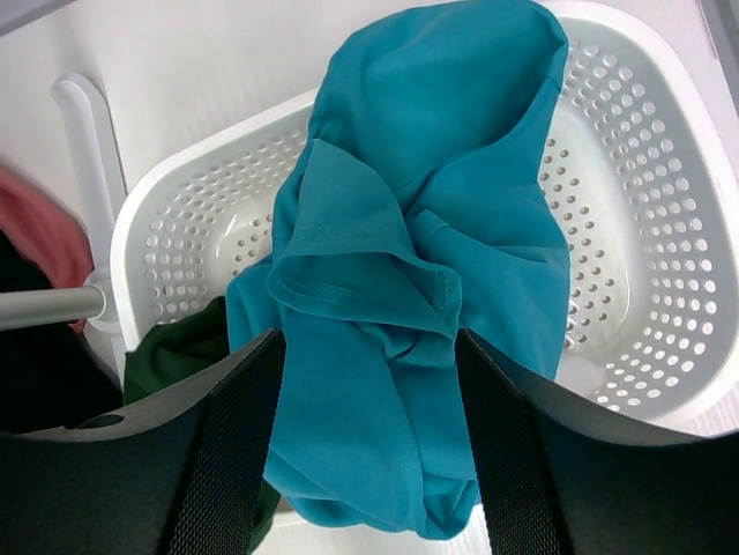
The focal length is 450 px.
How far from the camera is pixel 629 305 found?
309 millimetres

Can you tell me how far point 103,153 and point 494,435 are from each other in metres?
0.399

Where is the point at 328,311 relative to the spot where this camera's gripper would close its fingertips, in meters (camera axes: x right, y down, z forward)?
(-0.022, -0.001, 0.075)

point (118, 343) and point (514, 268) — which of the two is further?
point (118, 343)

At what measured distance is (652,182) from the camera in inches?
10.64

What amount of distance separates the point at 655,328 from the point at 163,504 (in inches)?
12.11

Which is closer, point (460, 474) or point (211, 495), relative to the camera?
point (211, 495)

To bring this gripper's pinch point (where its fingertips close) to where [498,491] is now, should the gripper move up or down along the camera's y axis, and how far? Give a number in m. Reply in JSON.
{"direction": "down", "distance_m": 0.030}

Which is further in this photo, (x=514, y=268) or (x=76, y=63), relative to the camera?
(x=76, y=63)

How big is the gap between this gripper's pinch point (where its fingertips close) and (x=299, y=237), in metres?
0.074

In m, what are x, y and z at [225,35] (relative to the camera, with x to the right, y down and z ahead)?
(-0.122, -0.201, 0.367)

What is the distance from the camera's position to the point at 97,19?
15.30 inches

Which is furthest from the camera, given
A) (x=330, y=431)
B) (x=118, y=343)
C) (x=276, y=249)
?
(x=118, y=343)

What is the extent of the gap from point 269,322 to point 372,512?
11.5 centimetres

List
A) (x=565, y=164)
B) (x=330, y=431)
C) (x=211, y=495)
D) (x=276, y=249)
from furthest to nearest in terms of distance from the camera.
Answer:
(x=565, y=164), (x=276, y=249), (x=330, y=431), (x=211, y=495)

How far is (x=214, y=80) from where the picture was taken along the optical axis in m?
0.368

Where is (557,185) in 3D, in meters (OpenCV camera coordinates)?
(0.129, -0.067, 0.319)

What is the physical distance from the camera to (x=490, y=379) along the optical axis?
0.349ft

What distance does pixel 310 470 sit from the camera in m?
0.199

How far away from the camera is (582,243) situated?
31.6cm

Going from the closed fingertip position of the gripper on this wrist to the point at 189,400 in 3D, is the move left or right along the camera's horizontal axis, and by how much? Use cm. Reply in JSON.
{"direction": "left", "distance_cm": 3.4}

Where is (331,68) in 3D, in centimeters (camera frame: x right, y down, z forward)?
(-2.4, -11.8, 25.2)

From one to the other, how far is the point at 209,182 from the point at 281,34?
0.143 meters

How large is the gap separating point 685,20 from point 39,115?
0.523 meters

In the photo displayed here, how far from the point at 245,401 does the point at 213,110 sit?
0.328 meters

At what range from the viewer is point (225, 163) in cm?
29.3

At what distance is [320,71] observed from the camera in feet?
1.153
